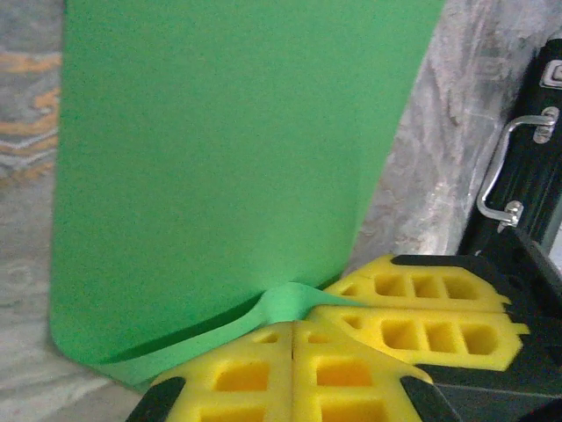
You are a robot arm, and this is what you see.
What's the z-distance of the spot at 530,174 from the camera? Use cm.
32.4 cm
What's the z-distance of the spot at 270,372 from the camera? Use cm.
6.6 cm
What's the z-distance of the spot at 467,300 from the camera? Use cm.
11.4 cm
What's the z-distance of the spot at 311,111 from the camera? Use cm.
9.1 cm
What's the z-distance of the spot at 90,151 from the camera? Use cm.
5.2 cm
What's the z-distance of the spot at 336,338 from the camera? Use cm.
7.9 cm
